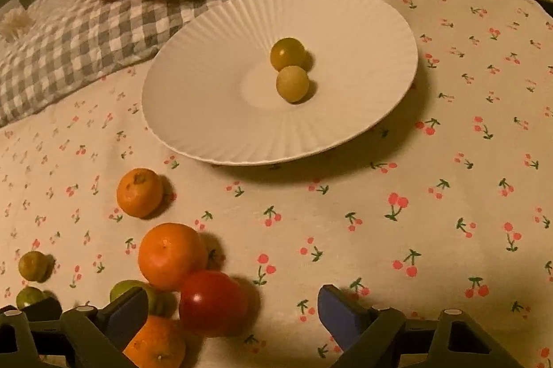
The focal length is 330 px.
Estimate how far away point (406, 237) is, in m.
0.167
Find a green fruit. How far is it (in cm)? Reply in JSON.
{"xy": [30, 294], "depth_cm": 22.0}
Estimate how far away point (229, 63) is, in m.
0.269
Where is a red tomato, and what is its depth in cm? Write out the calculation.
Position in the image: (212, 302)
Edge pixels: (179, 303), (248, 303)
Size in the image = 248 − 179 = 69 px
Actual size ≈ 3.6 cm
Depth = focal length × actual size / size in the image = 330 × 3.6 / 69 = 17.2 cm
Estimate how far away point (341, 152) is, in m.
0.205
